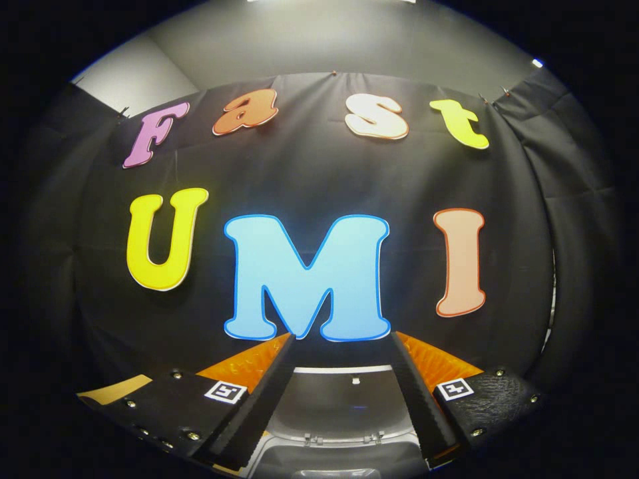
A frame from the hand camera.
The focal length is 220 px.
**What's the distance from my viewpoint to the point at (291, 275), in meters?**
0.406

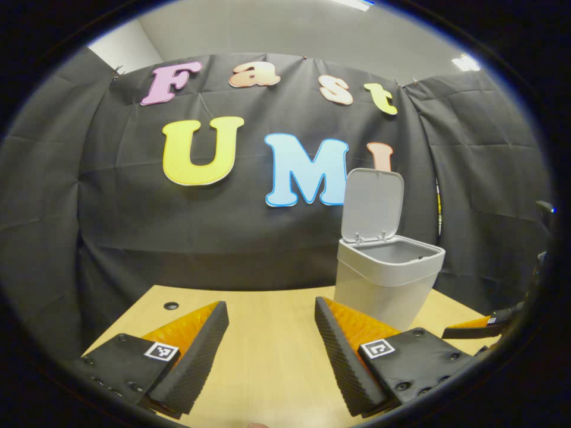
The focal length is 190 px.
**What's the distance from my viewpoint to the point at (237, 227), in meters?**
0.699

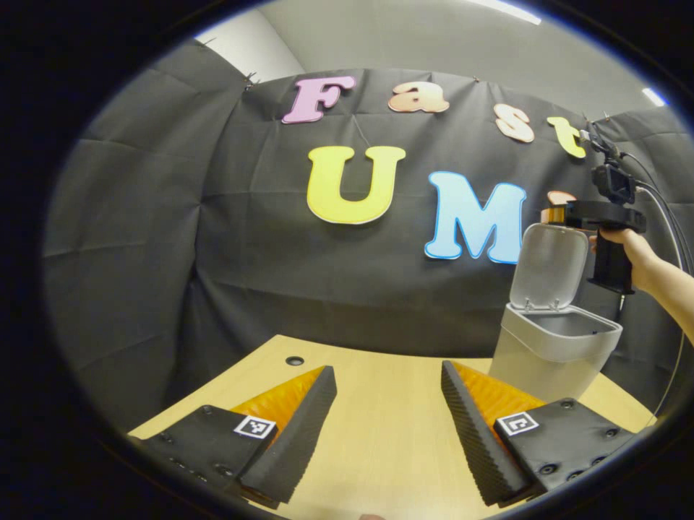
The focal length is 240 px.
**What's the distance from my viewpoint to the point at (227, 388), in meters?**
0.484

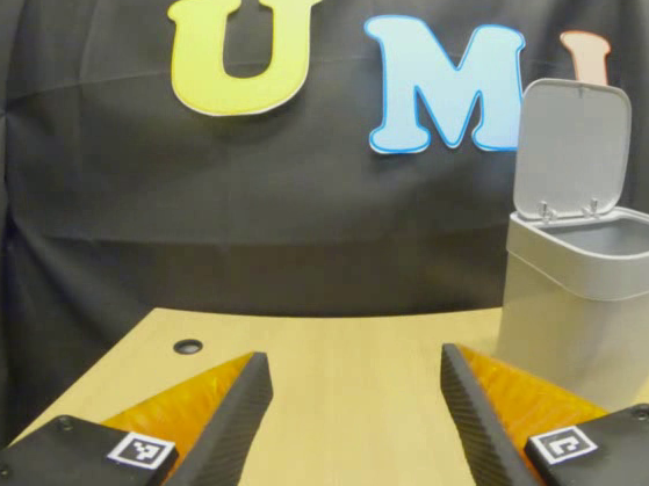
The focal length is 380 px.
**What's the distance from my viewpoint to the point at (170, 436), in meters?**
0.081

